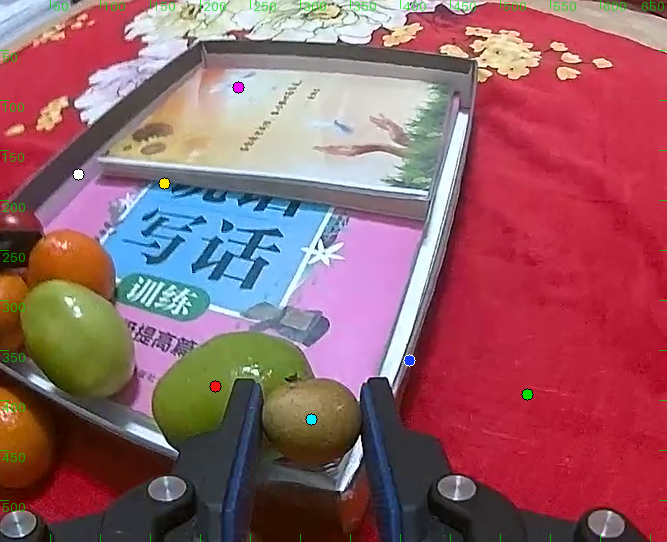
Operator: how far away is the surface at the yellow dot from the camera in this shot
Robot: Approx. 28.0 cm.
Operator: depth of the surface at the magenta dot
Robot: Approx. 34.5 cm.
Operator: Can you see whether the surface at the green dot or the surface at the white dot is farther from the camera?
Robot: The surface at the white dot.
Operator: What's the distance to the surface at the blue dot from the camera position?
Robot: Approx. 16.6 cm.
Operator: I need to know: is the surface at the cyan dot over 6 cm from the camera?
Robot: Yep.
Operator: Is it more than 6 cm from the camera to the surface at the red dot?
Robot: Yep.
